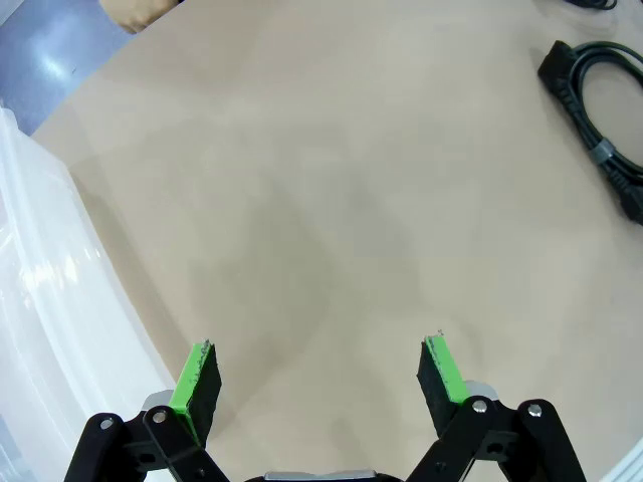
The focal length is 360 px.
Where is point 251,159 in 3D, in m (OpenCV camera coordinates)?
(-0.052, -0.066, 0.263)

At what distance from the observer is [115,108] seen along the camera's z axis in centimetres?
28.7

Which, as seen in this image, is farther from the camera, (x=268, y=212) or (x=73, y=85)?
(x=73, y=85)

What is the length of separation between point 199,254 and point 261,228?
5.1cm

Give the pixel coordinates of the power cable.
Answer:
(603, 132)

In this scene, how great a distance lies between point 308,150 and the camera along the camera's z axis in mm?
259

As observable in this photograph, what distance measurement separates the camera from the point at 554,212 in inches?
9.19

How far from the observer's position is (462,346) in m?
0.23

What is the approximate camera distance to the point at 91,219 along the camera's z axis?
0.27 meters

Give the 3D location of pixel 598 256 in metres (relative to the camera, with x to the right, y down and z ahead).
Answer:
(0.216, 0.008, 0.225)

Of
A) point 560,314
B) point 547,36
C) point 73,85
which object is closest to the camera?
point 560,314

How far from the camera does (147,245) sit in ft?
0.87

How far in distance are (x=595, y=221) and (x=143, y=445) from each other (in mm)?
312

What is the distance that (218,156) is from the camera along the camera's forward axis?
267mm

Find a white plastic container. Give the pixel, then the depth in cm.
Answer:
(40, 302), 14.5 cm

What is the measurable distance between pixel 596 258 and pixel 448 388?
0.701 ft

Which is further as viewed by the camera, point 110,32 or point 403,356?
point 110,32

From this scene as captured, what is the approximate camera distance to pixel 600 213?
0.23 m

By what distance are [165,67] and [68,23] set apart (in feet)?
7.01
